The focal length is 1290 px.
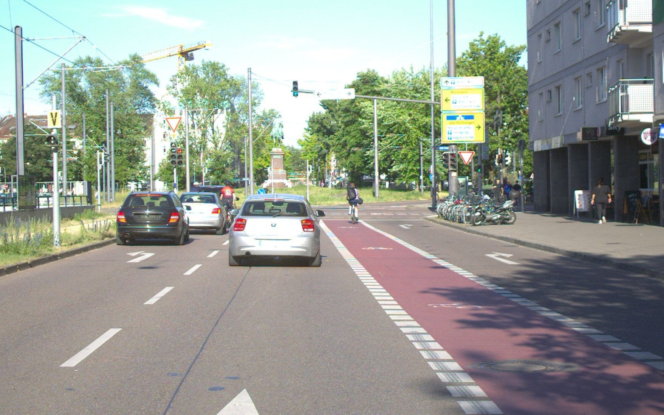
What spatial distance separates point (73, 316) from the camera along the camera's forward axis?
1504 cm

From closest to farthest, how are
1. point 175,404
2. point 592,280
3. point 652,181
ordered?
point 175,404
point 592,280
point 652,181

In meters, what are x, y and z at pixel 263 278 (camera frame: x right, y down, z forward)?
(-1.16, 1.21, 22.10)

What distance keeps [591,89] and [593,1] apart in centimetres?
381

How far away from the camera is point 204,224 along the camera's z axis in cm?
4164

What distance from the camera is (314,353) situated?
39.5ft

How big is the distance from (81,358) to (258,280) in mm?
10135

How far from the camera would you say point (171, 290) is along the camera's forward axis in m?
19.3

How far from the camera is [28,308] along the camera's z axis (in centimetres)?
1587

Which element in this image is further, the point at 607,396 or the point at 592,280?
the point at 592,280

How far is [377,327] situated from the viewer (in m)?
14.4

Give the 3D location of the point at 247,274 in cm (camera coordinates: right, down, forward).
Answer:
(-151, 119, 2318)

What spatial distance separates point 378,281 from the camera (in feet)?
71.0

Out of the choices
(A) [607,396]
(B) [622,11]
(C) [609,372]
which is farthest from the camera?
(B) [622,11]

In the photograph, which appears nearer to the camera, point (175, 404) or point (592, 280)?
point (175, 404)

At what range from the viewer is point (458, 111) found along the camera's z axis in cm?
6531

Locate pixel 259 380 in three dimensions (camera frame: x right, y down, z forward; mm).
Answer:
(-572, 1348, 10201)

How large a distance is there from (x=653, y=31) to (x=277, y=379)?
110 ft

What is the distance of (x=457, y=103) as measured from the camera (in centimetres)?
6528

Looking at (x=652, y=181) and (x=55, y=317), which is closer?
(x=55, y=317)

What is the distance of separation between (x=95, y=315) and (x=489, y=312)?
491 cm

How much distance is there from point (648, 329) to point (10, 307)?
7.74 metres

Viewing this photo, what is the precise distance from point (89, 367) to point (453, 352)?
3.49 metres
